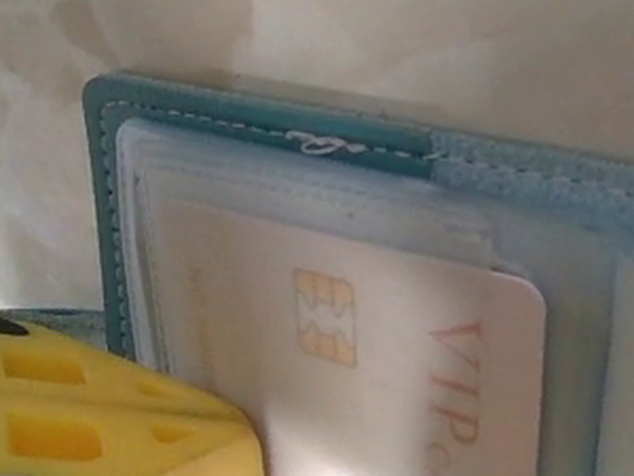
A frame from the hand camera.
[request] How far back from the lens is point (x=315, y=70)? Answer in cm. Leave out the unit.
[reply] 9.9
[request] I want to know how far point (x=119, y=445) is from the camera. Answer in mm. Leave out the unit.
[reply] 95
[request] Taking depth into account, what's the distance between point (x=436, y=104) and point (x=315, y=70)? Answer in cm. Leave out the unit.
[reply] 1.7
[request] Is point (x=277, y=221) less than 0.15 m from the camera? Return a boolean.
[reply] true
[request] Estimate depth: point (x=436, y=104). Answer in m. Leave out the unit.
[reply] 0.090
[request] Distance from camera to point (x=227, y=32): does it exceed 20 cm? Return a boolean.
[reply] false
